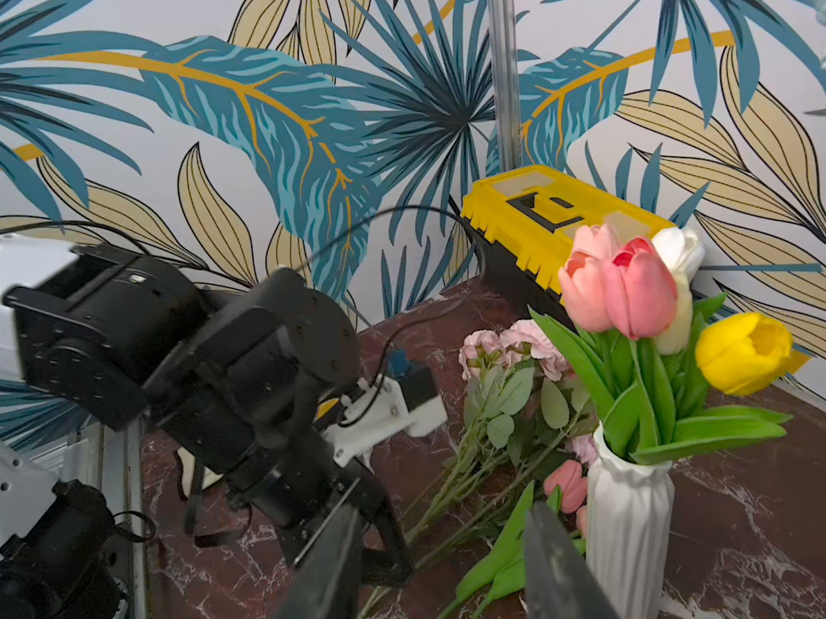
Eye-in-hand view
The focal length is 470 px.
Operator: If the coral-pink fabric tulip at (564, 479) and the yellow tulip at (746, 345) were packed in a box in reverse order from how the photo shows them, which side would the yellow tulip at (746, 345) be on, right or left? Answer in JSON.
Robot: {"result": "left"}
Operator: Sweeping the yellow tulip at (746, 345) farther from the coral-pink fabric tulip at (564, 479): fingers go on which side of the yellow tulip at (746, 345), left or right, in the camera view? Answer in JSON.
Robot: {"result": "left"}
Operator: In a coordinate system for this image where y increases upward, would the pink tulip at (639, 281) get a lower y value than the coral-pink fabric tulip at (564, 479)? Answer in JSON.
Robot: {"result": "no"}
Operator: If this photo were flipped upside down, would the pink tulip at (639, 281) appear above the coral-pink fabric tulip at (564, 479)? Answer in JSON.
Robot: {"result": "no"}
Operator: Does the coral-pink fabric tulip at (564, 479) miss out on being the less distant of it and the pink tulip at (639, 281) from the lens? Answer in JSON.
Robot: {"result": "yes"}
